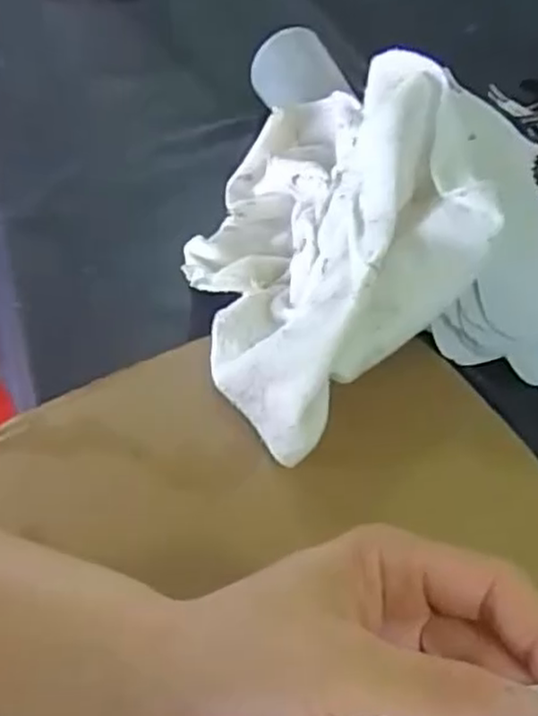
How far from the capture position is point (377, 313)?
15.69 inches

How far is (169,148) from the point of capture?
62.1cm

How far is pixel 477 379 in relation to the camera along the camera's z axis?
456 mm

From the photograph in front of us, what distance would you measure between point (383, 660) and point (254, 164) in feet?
1.43

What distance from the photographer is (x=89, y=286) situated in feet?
1.77

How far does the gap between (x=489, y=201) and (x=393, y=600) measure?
10.31 inches

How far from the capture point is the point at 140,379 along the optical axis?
1.449ft

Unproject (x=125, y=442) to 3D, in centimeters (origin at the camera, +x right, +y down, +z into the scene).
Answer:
(-8.2, 5.1, 41.5)

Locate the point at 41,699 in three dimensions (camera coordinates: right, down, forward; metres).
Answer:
(-0.078, 0.119, 0.243)

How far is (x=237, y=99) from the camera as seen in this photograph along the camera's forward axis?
25.98 inches

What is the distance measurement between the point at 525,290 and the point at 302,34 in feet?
0.98

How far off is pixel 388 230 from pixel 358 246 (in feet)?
0.07

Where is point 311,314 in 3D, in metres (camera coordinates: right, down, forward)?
(0.026, -0.023, 0.414)

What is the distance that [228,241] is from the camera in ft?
1.78

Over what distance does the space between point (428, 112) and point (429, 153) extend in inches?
1.04

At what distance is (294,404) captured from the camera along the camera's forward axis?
385 mm

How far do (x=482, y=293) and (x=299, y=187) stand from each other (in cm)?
17.3

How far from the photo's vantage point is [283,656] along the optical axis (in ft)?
0.63
